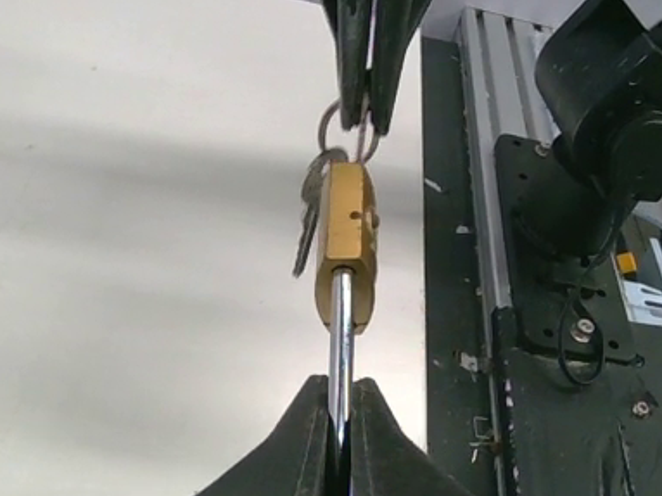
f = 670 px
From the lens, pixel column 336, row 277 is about 13.1 centimeters away.
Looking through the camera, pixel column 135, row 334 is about 33.8 centimeters away.
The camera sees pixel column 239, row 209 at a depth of 41.4 centimeters.
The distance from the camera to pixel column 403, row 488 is 8.4 centimeters.
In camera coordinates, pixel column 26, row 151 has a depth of 41.7 centimeters.
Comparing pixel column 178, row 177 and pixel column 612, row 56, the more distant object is pixel column 178, row 177.
